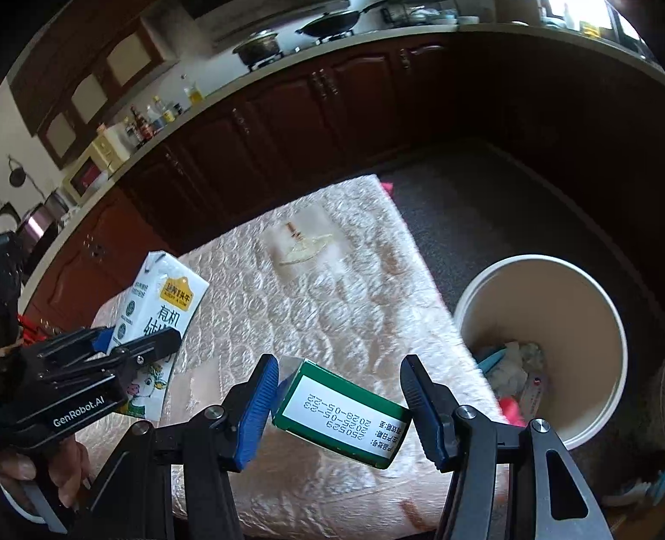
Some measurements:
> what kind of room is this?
a kitchen
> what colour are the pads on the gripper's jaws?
blue
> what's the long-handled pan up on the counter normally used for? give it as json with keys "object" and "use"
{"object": "pan", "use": "frying or cooking food"}
> The table at (332, 315) — depth?
261 mm
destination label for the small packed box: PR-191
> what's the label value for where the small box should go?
the small box should go to PR-191.
